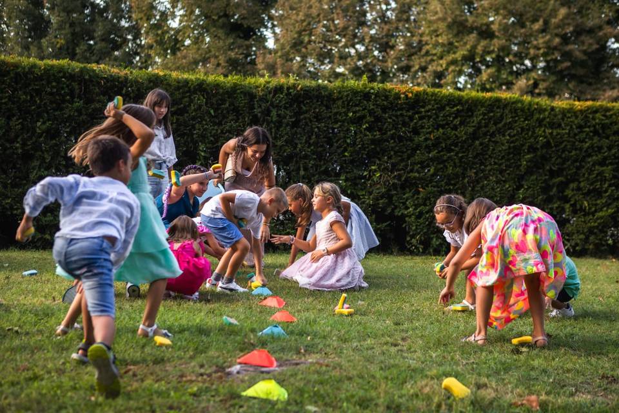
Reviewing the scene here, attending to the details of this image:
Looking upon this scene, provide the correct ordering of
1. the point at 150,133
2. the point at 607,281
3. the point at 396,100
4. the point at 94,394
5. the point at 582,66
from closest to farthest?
the point at 94,394
the point at 150,133
the point at 607,281
the point at 396,100
the point at 582,66

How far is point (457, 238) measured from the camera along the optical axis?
687 centimetres

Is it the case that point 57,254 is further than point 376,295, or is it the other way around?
point 376,295

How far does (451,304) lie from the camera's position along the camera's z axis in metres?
6.81

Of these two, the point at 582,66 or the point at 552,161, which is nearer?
the point at 552,161

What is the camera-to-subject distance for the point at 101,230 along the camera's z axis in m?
3.45

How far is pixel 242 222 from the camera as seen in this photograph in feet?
23.4

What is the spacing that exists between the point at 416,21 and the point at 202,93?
14.7 m

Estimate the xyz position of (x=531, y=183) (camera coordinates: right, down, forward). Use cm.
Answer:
(410, -42, 1238)

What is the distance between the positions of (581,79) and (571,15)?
211 centimetres

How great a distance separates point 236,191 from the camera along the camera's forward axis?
7.11 meters

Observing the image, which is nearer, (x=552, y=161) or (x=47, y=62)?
(x=47, y=62)

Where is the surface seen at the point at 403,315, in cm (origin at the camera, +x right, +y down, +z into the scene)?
(83, 97, 596)

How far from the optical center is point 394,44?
23047mm

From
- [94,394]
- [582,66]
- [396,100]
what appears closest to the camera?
[94,394]

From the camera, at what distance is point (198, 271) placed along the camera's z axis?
598cm

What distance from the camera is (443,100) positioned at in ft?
38.9

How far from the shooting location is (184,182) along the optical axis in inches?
275

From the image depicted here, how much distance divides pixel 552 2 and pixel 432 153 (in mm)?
11637

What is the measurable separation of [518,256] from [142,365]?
278cm

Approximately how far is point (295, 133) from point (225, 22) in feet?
47.6

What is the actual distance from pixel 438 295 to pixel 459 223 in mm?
906

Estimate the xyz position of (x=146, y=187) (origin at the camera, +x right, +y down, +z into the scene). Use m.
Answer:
(-1.10, -0.13, 4.50)
